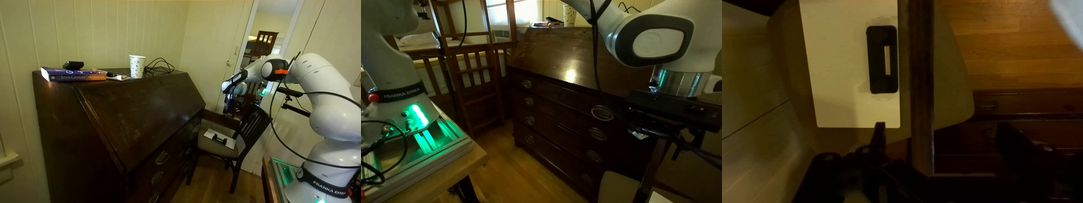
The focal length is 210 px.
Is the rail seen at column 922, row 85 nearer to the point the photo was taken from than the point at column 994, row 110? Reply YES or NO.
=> YES.
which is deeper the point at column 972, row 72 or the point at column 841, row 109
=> The point at column 972, row 72.
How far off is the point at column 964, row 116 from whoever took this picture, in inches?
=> 19 in.
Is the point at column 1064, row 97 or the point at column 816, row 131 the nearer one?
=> The point at column 816, row 131.
